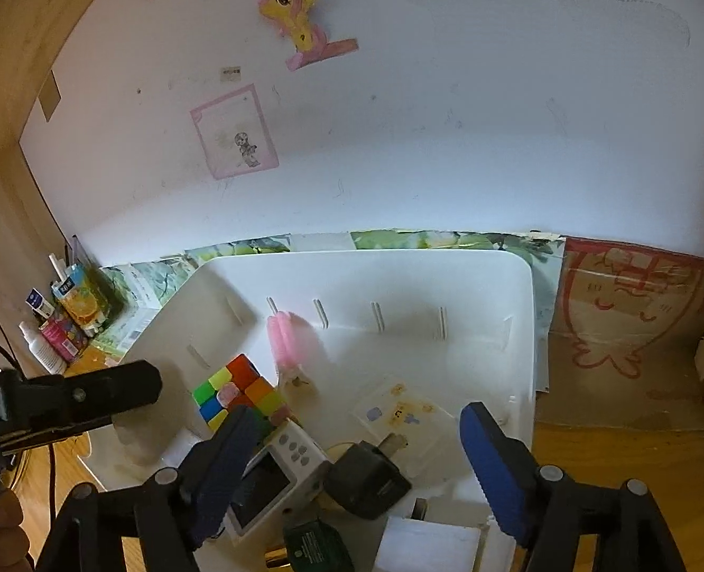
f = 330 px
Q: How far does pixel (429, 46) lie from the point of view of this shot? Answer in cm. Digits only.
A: 15
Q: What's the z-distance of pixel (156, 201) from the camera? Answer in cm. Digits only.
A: 31
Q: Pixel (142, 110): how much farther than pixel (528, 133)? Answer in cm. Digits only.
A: 8
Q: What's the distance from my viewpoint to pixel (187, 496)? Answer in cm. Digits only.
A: 6
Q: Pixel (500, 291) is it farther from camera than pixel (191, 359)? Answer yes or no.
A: no
